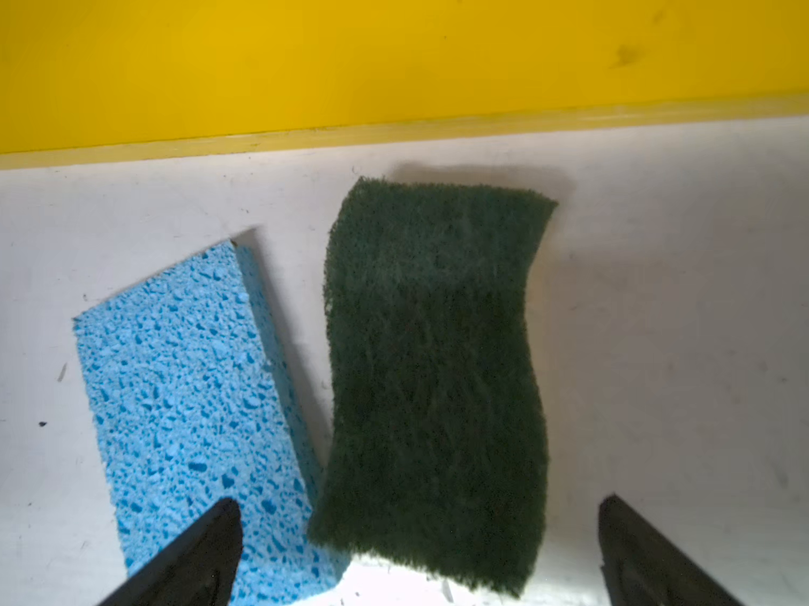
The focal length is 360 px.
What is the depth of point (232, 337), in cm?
13.1
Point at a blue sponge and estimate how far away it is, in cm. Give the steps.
Pixel: (202, 433)
Endpoints: (106, 471), (298, 411)
Size in the image = sqrt((298 - 106)^2 + (471 - 411)^2) = 201 px
True size ≈ 7.6 cm
Distance from the camera = focal length * true size / size in the image = 360 * 7.6 / 201 = 13.6 cm
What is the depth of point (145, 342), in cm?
13.7
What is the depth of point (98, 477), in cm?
15.1
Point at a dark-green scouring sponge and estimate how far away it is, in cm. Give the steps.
Pixel: (434, 489)
Endpoints: (332, 380), (538, 393)
Size in the image = sqrt((538 - 332)^2 + (393 - 380)^2) = 206 px
True size ≈ 6.2 cm
Distance from the camera = focal length * true size / size in the image = 360 * 6.2 / 206 = 10.8 cm
